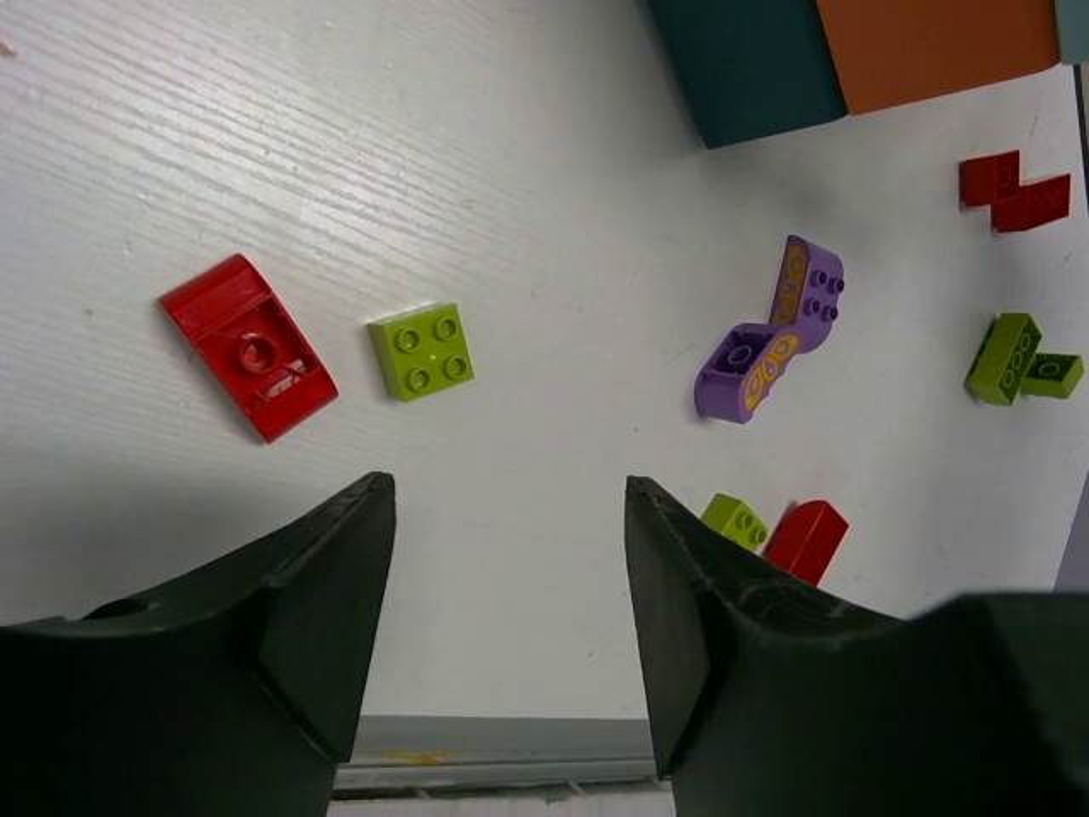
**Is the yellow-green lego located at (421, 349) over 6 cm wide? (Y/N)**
N.

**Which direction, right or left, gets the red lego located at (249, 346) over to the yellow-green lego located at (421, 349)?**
right

